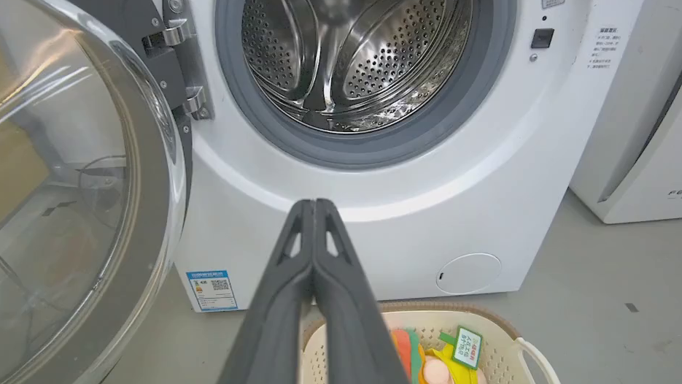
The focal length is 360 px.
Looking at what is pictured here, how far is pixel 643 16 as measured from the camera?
26.83 inches

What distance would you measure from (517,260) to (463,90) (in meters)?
0.333

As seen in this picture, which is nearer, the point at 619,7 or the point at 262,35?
the point at 619,7

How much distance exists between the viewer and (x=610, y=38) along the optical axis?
40.5 cm

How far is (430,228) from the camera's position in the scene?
56.2 cm

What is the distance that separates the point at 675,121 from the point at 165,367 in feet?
3.381

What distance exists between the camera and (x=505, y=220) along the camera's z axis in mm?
564

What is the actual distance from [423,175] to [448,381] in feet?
0.916

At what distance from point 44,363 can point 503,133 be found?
55.2cm

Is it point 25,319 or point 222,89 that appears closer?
point 25,319

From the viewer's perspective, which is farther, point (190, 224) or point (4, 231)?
point (190, 224)

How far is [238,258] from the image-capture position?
565 millimetres

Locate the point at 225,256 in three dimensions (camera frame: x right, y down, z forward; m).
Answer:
(-0.186, 0.104, 0.561)

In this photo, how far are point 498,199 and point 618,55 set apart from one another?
22.8 cm

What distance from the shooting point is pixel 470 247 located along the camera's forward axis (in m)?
0.595

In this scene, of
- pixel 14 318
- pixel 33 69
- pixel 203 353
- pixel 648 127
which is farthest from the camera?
pixel 648 127

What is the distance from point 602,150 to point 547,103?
1.659 feet

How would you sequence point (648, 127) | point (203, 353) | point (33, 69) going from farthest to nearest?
point (648, 127) → point (203, 353) → point (33, 69)

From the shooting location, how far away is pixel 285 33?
0.727m

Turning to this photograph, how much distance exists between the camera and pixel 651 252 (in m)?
0.791

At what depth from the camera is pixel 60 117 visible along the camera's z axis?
24.4cm

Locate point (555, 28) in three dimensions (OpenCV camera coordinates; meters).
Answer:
(0.246, -0.189, 0.413)

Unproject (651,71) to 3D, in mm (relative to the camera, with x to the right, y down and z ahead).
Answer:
(593, -230, 684)
